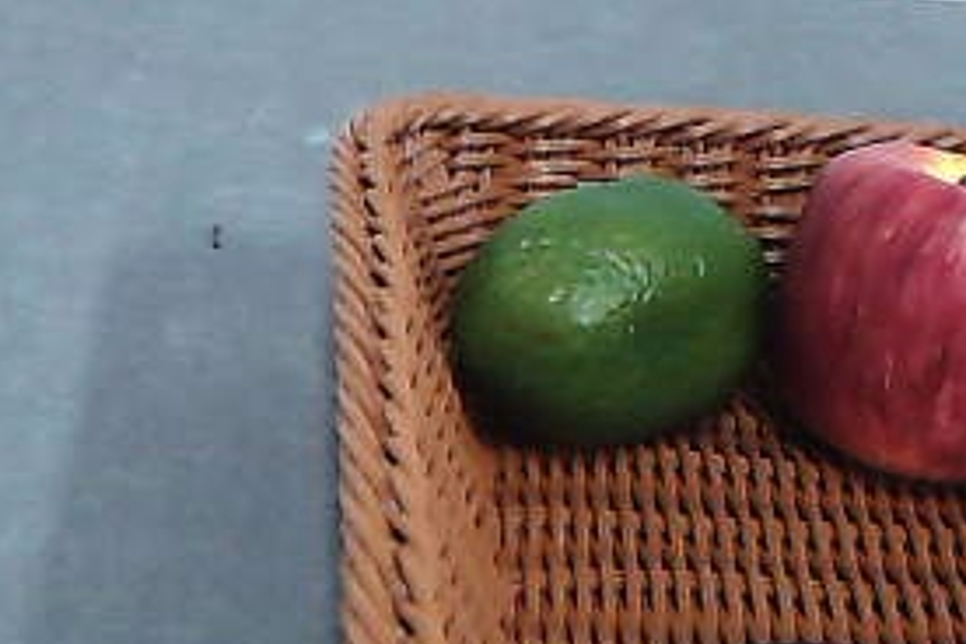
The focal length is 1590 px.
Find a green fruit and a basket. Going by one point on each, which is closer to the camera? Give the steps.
Green fruit: at (607, 306), depth: about 33.3 cm
Basket: at (425, 484), depth: about 25.6 cm
Comparison: 25.6 < 33.3
Closer: basket
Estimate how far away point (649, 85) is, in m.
0.61
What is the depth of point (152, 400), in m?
0.39
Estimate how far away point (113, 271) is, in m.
0.45
